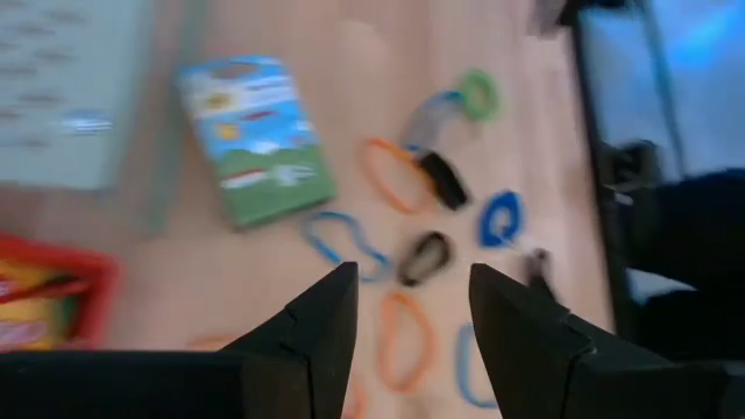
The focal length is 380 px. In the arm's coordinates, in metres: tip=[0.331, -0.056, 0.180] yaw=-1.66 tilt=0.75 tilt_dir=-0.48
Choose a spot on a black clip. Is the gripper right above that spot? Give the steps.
Black clip: pixel (433, 242)
Going straight down, the gripper lands at: (307, 317)
Error right in the picture: about 0.099 m
Error up in the picture: about 0.061 m
Picture right, in the arm's axes = (cos(yaw), sin(yaw)) = (cos(-1.66), sin(-1.66)) = (-0.089, -0.996)
Picture up, in the arm's axes = (-sin(yaw), cos(yaw)) = (0.996, -0.089)
Move = error right * picture right + error up * picture up = 0.099 * (-0.089, -0.996) + 0.061 * (0.996, -0.089) = (0.052, -0.104) m
New position = tip + move = (0.331, -0.056) + (0.052, -0.104) = (0.383, -0.160) m
Distance to move = sqrt(0.052^2 + (-0.104)^2) = 0.116 m
Lined up (within 0.02 m)? 0.116 >= 0.02, so no
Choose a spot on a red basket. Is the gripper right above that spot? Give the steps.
Red basket: pixel (84, 263)
Going straight down, the gripper lands at: (307, 317)
Error right in the picture: about -0.122 m
Error up in the picture: about 0.020 m
Picture right, in the arm's axes = (cos(yaw), sin(yaw)) = (cos(-1.66), sin(-1.66)) = (-0.089, -0.996)
Picture up, in the arm's axes = (-sin(yaw), cos(yaw)) = (0.996, -0.089)
Move = error right * picture right + error up * picture up = -0.122 * (-0.089, -0.996) + 0.020 * (0.996, -0.089) = (0.031, 0.120) m
New position = tip + move = (0.331, -0.056) + (0.031, 0.120) = (0.362, 0.064) m
Distance to move = sqrt(0.031^2 + 0.120^2) = 0.124 m
Lined up (within 0.02 m)? 0.124 >= 0.02, so no
